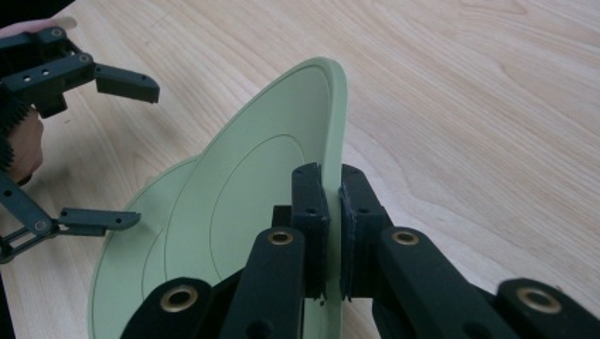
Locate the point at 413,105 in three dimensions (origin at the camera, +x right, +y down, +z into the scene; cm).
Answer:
(7.8, -4.4, 20.7)

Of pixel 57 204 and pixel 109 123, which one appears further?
pixel 109 123

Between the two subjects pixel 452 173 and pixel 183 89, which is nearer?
pixel 452 173

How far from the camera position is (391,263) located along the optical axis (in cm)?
6.6

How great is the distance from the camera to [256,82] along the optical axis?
0.820ft

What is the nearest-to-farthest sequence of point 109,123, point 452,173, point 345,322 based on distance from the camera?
point 345,322 → point 452,173 → point 109,123

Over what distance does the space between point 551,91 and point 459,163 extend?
0.076 metres

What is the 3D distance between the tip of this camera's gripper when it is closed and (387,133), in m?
0.109

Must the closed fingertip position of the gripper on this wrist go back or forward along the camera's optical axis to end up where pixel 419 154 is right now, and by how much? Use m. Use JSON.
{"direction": "forward", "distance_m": 0.079}

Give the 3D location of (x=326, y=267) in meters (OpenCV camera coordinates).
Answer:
(0.007, 0.026, 0.082)

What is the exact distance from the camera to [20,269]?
0.749 ft

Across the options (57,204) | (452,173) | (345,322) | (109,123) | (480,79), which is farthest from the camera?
(109,123)

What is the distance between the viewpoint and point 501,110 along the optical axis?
0.191 m

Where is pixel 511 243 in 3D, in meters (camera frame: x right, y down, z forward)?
(0.111, 0.038, 0.159)

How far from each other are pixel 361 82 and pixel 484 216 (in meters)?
0.121

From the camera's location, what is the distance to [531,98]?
0.190m

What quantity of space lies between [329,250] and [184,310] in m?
0.043

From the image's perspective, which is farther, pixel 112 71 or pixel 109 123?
pixel 109 123

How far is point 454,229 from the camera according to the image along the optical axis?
6.63 inches

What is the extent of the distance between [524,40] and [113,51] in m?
0.365

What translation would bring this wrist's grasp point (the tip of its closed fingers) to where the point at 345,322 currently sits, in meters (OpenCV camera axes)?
(0.016, 0.072, 0.049)

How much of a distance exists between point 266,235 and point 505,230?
148 mm

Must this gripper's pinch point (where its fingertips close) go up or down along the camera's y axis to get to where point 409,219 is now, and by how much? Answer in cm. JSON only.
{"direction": "down", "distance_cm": 2.0}

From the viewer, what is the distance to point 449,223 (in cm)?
17.0

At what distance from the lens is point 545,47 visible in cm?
20.3

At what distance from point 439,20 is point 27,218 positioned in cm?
29.5

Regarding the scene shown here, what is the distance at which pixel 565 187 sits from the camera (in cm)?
16.4
